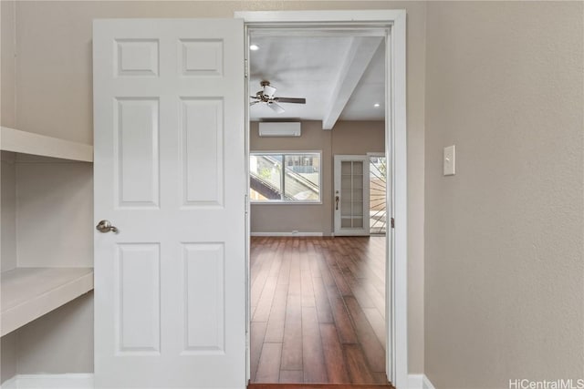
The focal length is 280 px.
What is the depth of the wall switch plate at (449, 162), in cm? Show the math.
Endpoints: (449, 145), (449, 175)
Physical size: about 14.7 cm
Apparent size = 175 - 145 = 30 px
Depth = focal length * physical size / apparent size = 280 * 14.7 / 30 = 137.2 cm
